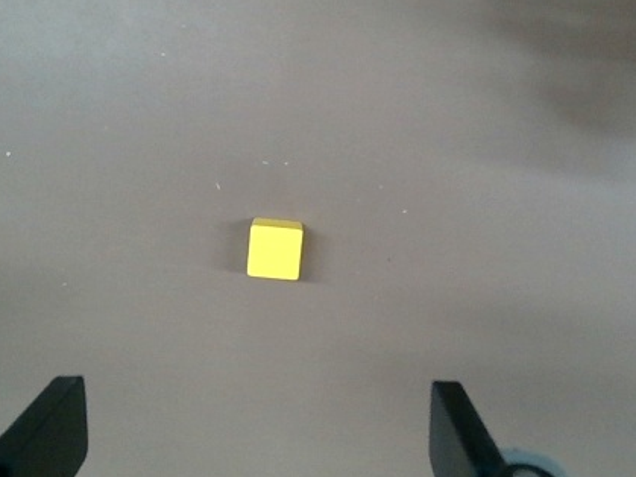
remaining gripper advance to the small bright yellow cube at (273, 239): 39.3 cm
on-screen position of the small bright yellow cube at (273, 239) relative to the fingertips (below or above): above
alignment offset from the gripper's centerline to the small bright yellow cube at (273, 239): 1.3 cm to the left; 4.1 cm down
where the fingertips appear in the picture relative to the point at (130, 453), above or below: above
